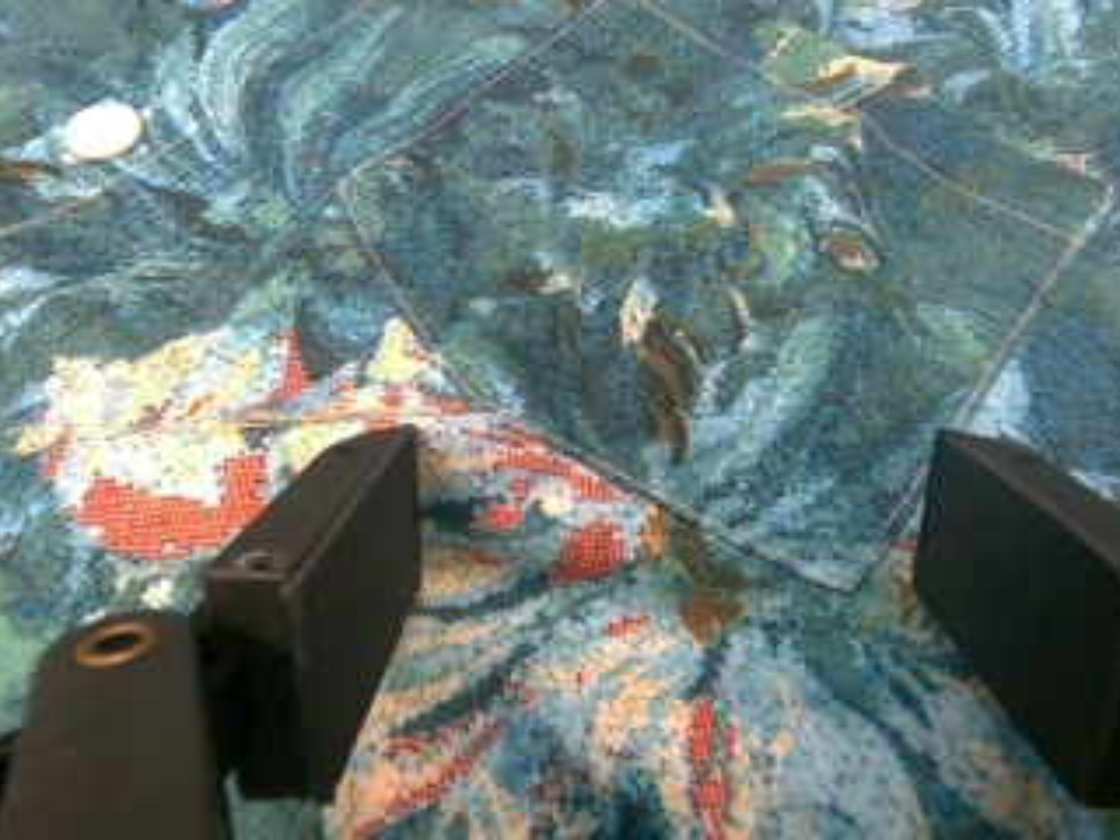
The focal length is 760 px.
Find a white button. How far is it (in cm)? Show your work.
Position in the image: (99, 131)
Endpoints: (64, 129), (141, 129)
Size in the image = 141 - 64 = 77 px
Real size: about 1.4 cm
Depth = focal length * real size / size in the image = 760 * 1.4 / 77 = 13.8 cm
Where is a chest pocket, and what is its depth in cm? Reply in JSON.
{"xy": [729, 295], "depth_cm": 12.0}
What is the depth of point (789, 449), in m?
0.11
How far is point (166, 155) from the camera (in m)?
0.13
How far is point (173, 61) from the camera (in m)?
0.14
